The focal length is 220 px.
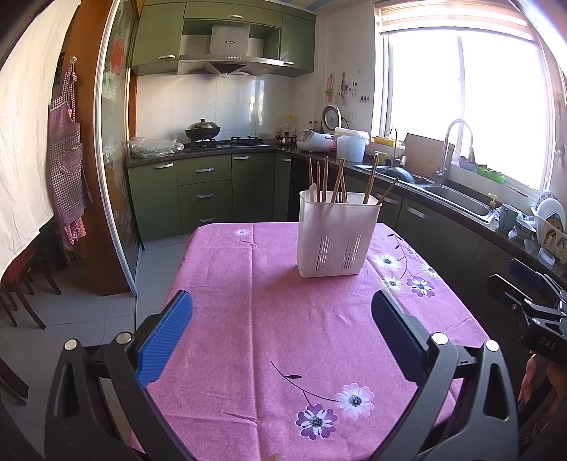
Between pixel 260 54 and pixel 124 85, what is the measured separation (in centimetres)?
146.2

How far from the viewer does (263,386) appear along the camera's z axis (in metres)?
0.22

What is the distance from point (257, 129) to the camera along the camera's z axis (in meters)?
2.20

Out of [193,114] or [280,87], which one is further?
[280,87]

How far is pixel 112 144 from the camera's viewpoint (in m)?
1.03

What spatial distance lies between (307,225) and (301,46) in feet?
7.31

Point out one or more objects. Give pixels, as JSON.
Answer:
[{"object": "pink checked apron", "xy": [67, 156]}]

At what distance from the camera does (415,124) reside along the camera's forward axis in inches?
50.15

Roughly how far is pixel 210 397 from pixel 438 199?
0.97m

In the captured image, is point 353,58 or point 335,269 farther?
point 353,58

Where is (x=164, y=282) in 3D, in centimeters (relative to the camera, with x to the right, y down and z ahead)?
(-82.8, 35.3, 136.6)

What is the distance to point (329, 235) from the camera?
373mm

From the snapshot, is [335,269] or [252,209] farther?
[252,209]

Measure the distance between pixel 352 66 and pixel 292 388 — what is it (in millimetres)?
2156

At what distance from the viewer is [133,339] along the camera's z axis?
64 millimetres

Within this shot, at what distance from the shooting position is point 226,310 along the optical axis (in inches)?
13.13

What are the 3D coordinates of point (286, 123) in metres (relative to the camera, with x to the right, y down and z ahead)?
(0.060, -1.212, 2.231)

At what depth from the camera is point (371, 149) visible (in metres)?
1.53
